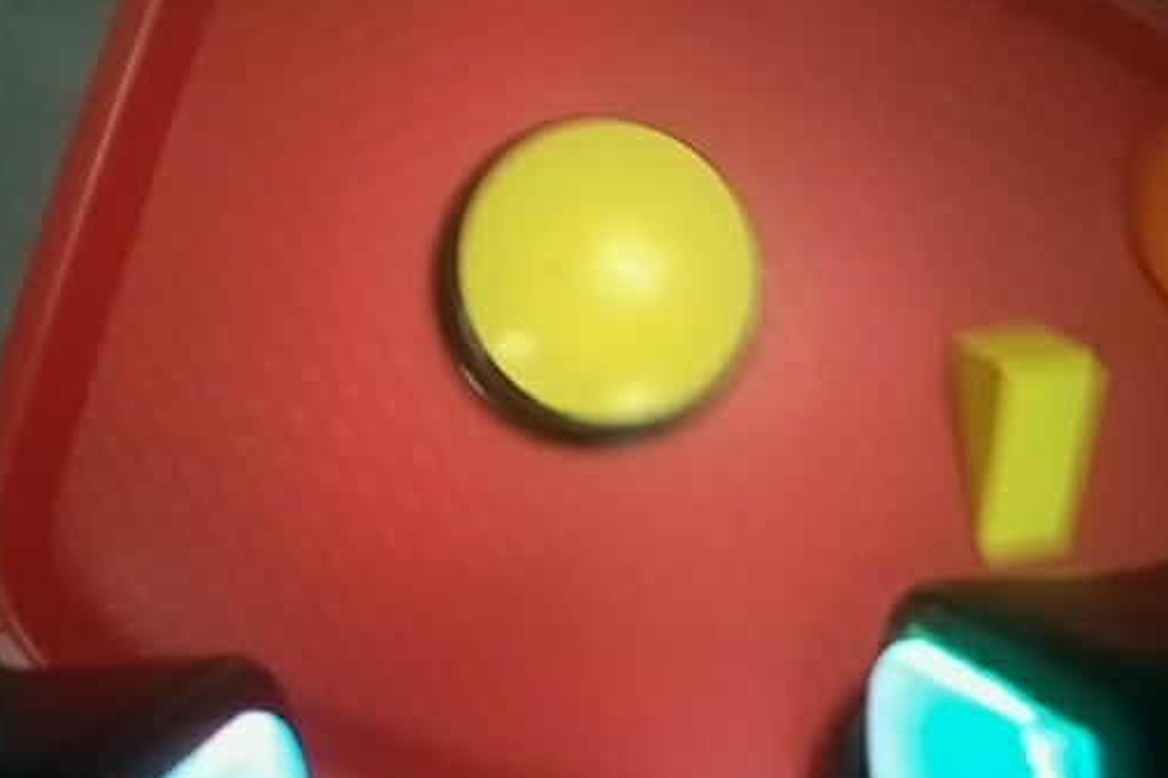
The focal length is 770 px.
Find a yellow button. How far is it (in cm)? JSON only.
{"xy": [607, 268], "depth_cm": 18.1}
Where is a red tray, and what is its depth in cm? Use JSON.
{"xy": [581, 660], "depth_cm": 21.8}
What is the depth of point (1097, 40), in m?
0.23
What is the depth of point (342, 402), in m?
0.21
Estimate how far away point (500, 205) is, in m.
0.18
